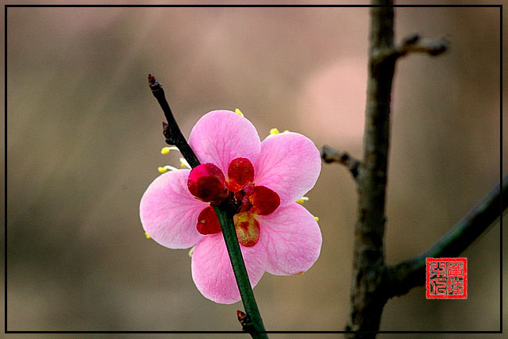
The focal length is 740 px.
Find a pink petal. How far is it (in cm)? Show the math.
Location: (171, 210)
Opposite edges: (165, 173), (177, 248)
Apparent size = sqrt((177 - 165)**2 + (248 - 173)**2) = 76 px
True size ~ 1.0 cm
Distance from the camera = focal length * true size / apparent size = 740 * 1.0 / 76 = 9.7 cm
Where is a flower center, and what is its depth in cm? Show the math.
Location: (232, 198)
Opposite edges: (192, 169), (259, 223)
Apparent size = sqrt((259 - 192)**2 + (223 - 169)**2) = 86 px
True size ~ 1.1 cm
Distance from the camera = focal length * true size / apparent size = 740 * 1.1 / 86 = 9.5 cm
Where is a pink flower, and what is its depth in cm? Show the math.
Location: (252, 198)
Opposite edges: (192, 277), (303, 136)
Apparent size = sqrt((303 - 192)**2 + (277 - 136)**2) = 179 px
True size ~ 2.4 cm
Distance from the camera = focal length * true size / apparent size = 740 * 2.4 / 179 = 9.9 cm
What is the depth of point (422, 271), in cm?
11.0
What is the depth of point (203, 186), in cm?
9.0
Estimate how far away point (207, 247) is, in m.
0.100
